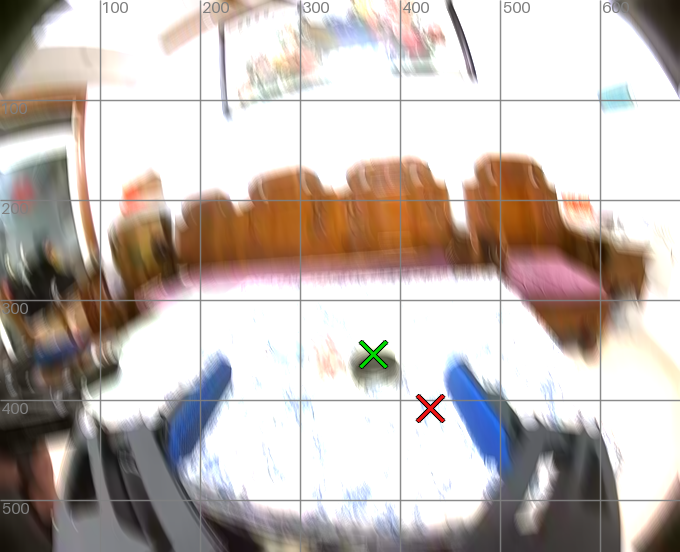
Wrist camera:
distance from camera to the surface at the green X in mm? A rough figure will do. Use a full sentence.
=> The range from the camera to the surface at the green X is 468 millimeters.
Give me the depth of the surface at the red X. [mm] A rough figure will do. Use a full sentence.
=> Looking through the camera, the surface at the red X is about 379 millimeters away.
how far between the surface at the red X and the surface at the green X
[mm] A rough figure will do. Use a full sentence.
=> The surface at the red X and the surface at the green X are 146 millimeters apart.
